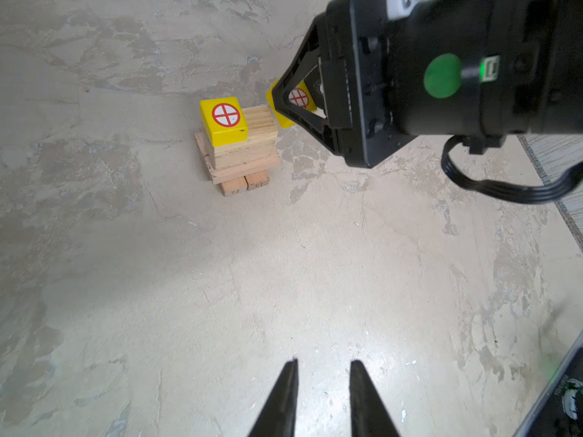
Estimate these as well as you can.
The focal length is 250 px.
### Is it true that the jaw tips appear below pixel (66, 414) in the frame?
no

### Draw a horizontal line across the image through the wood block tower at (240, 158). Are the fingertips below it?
yes

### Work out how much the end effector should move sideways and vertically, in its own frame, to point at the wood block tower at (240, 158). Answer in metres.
0.081 left, then 0.021 up

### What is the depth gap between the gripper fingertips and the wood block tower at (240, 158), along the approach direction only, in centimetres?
18.0

